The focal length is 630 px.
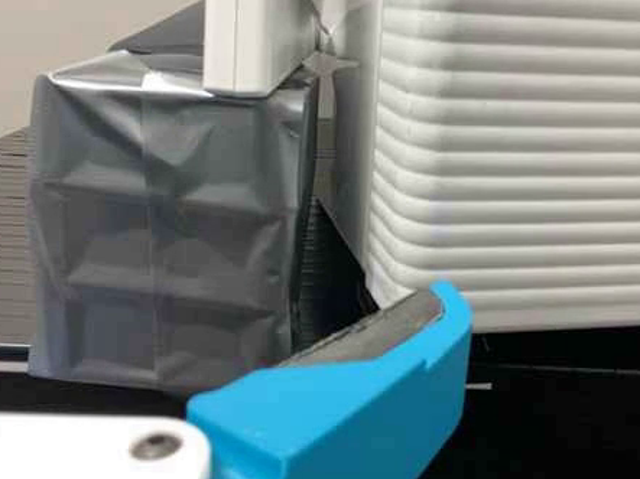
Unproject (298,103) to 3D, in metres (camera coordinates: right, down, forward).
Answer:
(-0.007, -0.042, 0.194)

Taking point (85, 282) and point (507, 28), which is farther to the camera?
point (85, 282)

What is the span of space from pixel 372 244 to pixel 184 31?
11.5 cm

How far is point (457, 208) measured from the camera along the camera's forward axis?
0.185 m

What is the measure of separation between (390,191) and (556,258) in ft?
0.184

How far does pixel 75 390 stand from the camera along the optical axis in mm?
269

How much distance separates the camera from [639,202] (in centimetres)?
18.8

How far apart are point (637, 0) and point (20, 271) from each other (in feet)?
0.996

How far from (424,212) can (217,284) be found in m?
0.078

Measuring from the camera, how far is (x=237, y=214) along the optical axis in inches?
8.20

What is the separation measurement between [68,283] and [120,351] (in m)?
0.030

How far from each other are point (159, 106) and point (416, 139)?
8.0cm

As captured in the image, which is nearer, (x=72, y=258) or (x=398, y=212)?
(x=398, y=212)

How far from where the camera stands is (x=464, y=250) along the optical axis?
0.622ft

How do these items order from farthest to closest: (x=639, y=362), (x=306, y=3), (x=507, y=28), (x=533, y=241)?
(x=639, y=362) → (x=306, y=3) → (x=533, y=241) → (x=507, y=28)

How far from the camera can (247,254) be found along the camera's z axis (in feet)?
0.702

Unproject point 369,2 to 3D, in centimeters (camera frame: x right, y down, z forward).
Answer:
(1.7, -8.0, 20.9)

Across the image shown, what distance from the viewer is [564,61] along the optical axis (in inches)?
6.76

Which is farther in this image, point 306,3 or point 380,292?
point 306,3

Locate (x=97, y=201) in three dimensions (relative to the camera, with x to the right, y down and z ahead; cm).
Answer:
(-7.2, -1.3, 21.0)

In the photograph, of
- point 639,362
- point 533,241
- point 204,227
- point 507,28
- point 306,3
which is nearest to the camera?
point 507,28

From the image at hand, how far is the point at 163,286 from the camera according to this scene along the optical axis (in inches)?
8.71

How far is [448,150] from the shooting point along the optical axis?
0.587 ft
